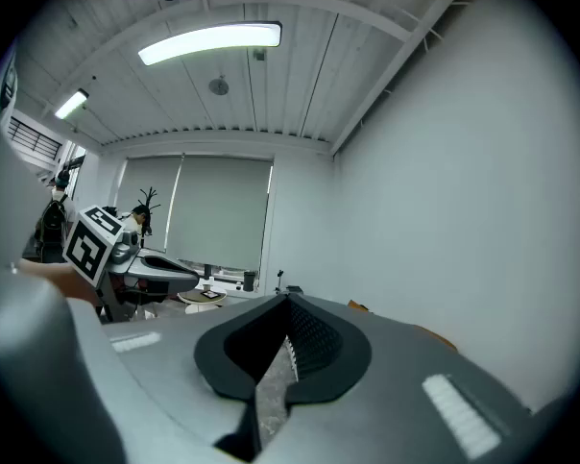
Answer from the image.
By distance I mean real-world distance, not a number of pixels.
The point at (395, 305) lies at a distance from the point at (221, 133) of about 11.0ft.
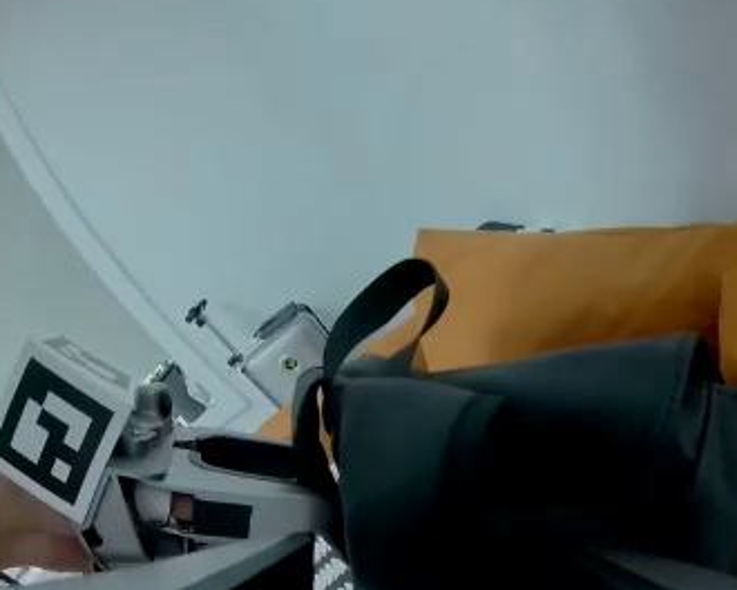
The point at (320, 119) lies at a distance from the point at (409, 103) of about 2.3ft.
